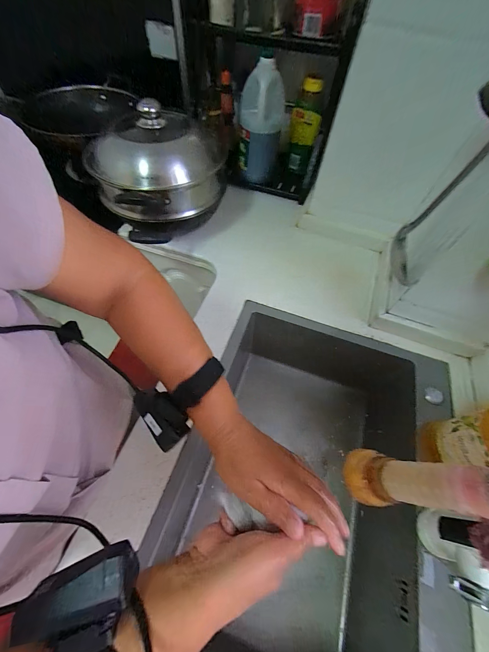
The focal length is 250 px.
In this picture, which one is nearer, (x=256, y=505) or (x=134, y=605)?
(x=134, y=605)

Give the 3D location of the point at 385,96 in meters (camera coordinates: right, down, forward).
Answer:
(0.273, -0.444, 0.490)

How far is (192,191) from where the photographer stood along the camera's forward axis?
0.54 metres

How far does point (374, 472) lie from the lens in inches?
8.52

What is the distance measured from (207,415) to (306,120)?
2.783 feet

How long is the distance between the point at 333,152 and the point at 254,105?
0.826 ft

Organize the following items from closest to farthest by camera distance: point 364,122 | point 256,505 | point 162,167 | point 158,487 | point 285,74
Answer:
1. point 256,505
2. point 158,487
3. point 162,167
4. point 364,122
5. point 285,74

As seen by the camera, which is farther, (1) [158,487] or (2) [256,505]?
(1) [158,487]

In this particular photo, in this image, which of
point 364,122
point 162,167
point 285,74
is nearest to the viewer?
point 162,167

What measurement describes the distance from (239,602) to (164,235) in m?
0.56

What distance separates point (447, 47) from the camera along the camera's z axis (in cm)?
40.6

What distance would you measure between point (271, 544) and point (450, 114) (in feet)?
2.42

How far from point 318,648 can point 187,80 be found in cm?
136.3

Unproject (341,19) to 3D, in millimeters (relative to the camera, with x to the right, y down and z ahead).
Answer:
(205, -645, 533)

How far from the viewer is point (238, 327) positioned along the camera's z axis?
0.54 meters

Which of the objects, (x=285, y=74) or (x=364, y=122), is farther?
(x=285, y=74)

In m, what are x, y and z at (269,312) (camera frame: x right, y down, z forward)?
(0.055, -0.029, 0.568)

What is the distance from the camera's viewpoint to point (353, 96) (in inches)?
19.84

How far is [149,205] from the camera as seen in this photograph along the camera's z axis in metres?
0.52

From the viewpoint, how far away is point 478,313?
45.6cm

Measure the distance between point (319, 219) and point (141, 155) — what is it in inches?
17.85

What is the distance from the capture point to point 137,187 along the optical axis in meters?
0.49

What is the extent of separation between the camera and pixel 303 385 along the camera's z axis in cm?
67.2
